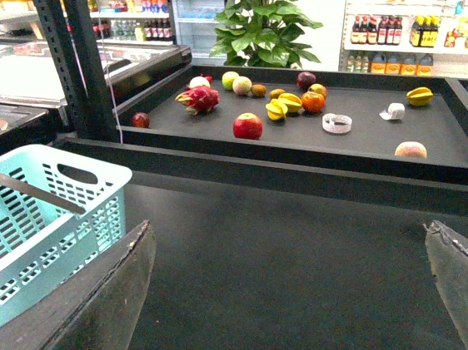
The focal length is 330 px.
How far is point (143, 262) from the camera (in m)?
0.089
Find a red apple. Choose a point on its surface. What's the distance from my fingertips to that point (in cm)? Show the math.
Where the fingertips would meet: at (282, 229), depth ≈ 10.0 cm
Red apple: at (248, 125), depth ≈ 101.0 cm
Forward = object depth - fingertip depth = 101.0 - 10.0 = 91.0 cm
Right of the fingertips ≈ -3.1 cm
Down from the fingertips ≈ -11.0 cm
Straight-line distance = √(forward² + right² + down²) = √(91.0² + (-3.1)² + (-11.0)²) = 91.7 cm
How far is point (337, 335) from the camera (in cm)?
50.5
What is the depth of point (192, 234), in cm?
68.9
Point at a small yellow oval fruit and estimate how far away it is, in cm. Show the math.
Location: (420, 96)
Edges: (406, 96), (432, 96)
Size in the image = 432 - 406 = 26 px
True size ≈ 9.6 cm
Distance from the camera = focal length × true size / size in the image = 330 × 9.6 / 26 = 121.8 cm
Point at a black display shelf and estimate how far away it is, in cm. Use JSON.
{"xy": [364, 138], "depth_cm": 105.7}
